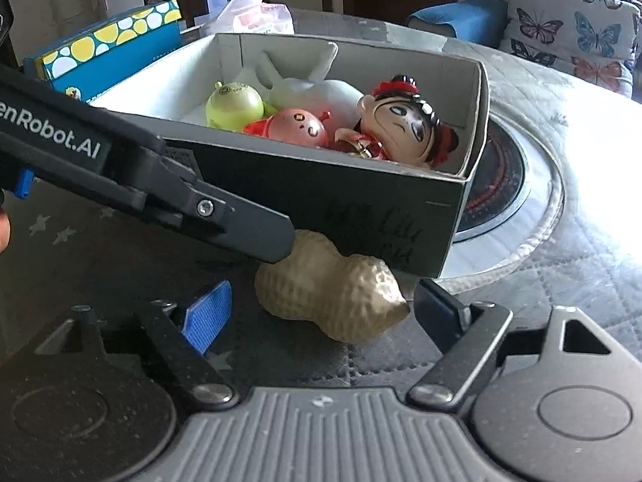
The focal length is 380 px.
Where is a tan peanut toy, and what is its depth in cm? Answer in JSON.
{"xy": [351, 296], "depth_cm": 15.5}
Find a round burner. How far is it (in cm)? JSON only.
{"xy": [500, 189], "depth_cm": 26.5}
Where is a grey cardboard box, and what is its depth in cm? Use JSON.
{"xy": [399, 214], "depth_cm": 18.3}
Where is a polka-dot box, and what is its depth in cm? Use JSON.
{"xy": [85, 63], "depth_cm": 39.8}
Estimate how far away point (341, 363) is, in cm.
16.7
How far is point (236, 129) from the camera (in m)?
0.290
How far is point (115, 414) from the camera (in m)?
0.046
